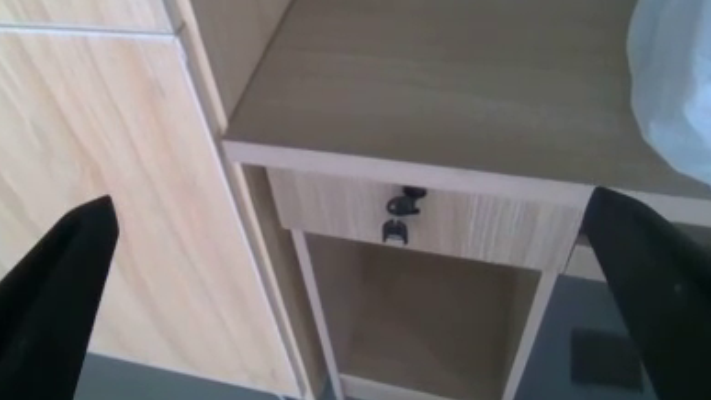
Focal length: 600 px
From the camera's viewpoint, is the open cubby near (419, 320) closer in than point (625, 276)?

No.

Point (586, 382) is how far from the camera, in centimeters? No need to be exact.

Around 106 cm.

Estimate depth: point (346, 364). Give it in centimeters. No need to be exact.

Around 97 cm.

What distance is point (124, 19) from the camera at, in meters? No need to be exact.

Around 0.45 m.

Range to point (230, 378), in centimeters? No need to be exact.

Around 98 cm.

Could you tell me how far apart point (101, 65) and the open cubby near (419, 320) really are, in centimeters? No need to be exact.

Around 69 cm.

